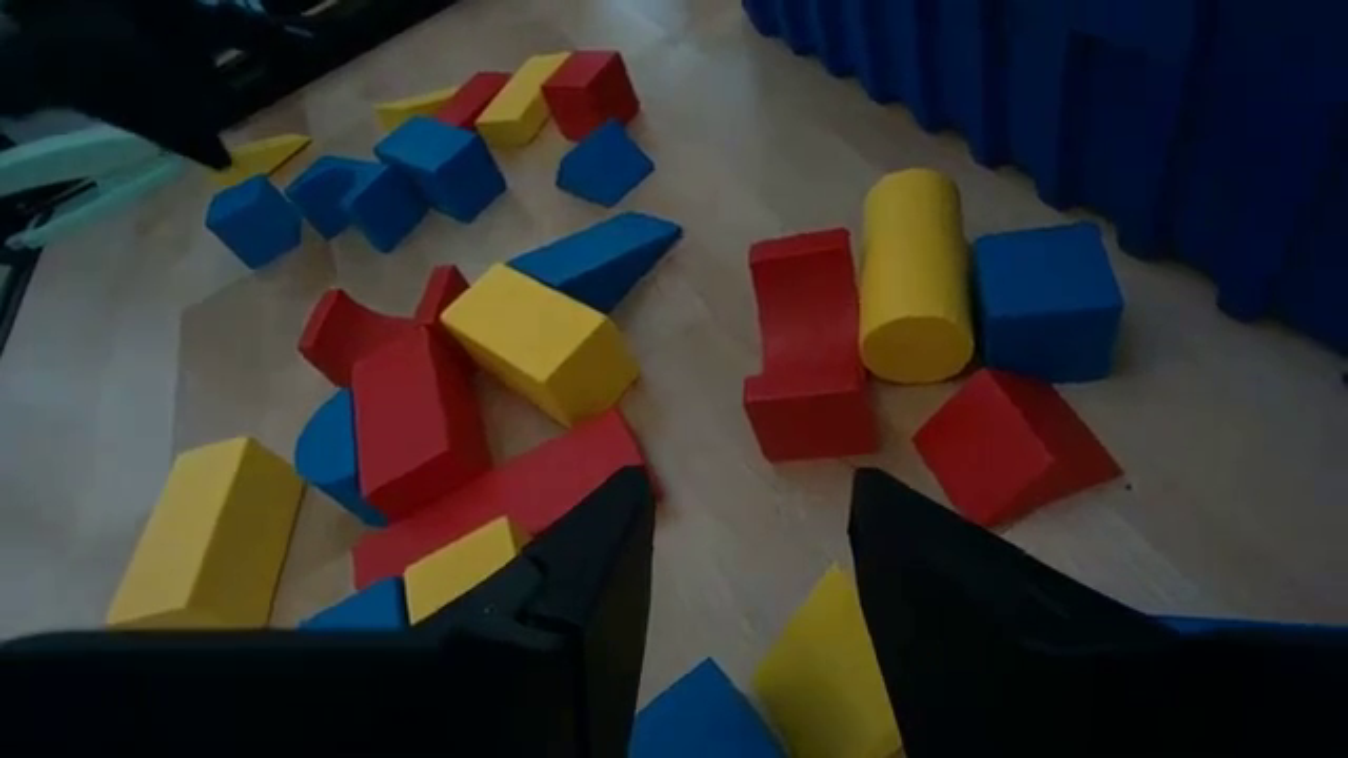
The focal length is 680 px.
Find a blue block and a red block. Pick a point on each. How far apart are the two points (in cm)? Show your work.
Blue block: at (1049, 297), depth ≈ 16.4 cm
Red block: at (1014, 451), depth ≈ 15.8 cm
Difference in the image plane ≈ 3.8 cm
Depth difference = 16.4 - 15.8 = 0.6 cm
Straight-line distance = sqrt(difference in the image plane^2 + depth difference^2) = sqrt(3.8^2 + 0.6^2) = 3.8 cm
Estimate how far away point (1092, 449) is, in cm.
16.5
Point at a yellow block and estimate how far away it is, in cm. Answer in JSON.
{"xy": [203, 571], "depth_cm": 19.7}
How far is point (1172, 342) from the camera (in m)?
0.180
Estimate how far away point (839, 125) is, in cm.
28.3
